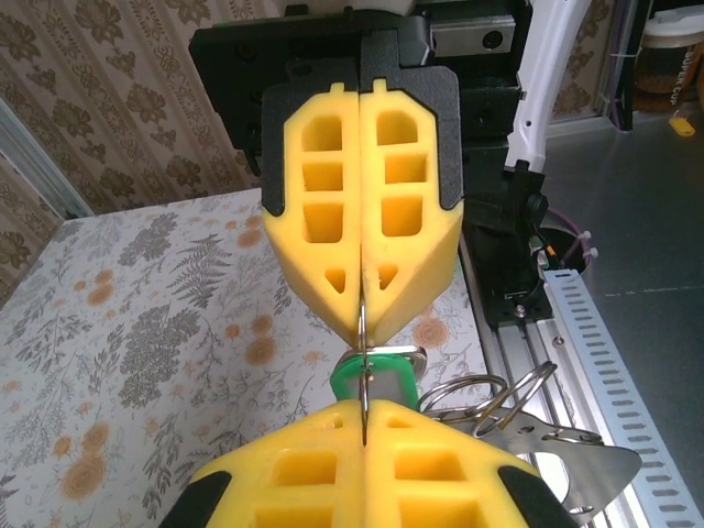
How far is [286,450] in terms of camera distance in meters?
0.07

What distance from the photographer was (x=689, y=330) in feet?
1.43

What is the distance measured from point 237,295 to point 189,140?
1.142 feet

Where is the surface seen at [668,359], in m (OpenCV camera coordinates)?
(0.308, 0.093, 0.418)

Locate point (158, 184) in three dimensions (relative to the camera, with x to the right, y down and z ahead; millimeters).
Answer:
(-387, -158, 837)

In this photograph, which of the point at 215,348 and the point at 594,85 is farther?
the point at 594,85

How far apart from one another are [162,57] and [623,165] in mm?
721

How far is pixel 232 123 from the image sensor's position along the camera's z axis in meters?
0.15

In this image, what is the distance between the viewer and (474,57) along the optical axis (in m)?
0.14

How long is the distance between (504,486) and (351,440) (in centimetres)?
2.5

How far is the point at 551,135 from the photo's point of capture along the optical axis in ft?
2.32

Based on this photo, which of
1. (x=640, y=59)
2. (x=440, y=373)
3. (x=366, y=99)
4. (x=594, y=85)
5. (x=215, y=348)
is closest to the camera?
(x=366, y=99)

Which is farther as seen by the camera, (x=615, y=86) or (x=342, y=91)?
(x=615, y=86)

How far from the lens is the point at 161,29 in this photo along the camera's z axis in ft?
2.08

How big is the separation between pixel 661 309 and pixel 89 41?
0.85 meters

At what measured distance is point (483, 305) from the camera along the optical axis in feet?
1.63

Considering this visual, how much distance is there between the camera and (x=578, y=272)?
512 mm
